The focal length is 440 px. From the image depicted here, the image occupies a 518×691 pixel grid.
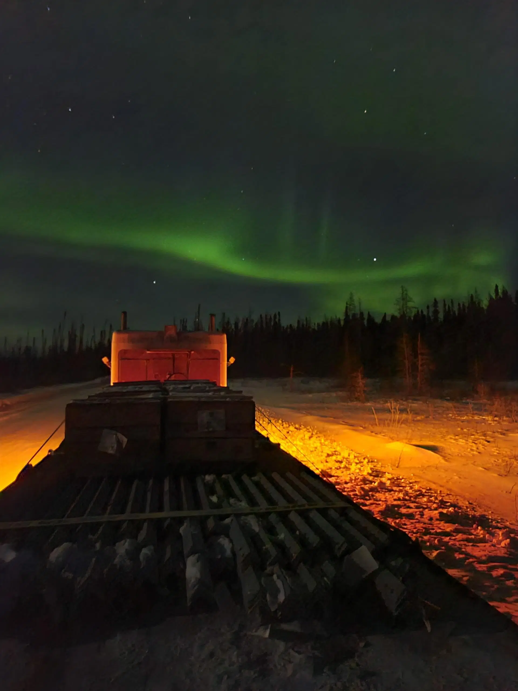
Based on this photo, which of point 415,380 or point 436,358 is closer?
point 415,380

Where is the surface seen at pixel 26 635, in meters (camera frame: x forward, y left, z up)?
(1.72, 0.91, -1.14)

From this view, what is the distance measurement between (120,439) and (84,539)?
4.81 ft

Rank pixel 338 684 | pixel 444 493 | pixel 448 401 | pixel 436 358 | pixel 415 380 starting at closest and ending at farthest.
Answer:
pixel 338 684 < pixel 444 493 < pixel 448 401 < pixel 415 380 < pixel 436 358

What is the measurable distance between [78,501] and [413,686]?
7.73ft

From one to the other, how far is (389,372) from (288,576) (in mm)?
54787

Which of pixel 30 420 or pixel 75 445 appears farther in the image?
pixel 30 420

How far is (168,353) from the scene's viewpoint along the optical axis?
8984 millimetres

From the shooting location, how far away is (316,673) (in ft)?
5.17

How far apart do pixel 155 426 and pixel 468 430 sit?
1386cm

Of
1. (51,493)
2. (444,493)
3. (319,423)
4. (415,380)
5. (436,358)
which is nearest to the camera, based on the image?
(51,493)

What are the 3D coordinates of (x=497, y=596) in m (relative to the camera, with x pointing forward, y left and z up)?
(3.95, -2.14, -2.26)

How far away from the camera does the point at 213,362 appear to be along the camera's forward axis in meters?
9.36

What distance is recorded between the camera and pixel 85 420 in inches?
150

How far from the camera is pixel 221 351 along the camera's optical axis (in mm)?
9570

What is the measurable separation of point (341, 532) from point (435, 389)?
35558 mm

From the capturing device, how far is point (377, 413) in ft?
68.1

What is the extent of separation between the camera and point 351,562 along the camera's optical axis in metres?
1.97

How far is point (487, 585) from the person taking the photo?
4.16 metres

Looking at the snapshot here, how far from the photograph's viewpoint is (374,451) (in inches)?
433

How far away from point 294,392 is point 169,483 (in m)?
36.2

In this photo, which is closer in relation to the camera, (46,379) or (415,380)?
(415,380)

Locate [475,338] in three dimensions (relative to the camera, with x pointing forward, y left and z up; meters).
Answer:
(63.31, -31.26, 1.03)
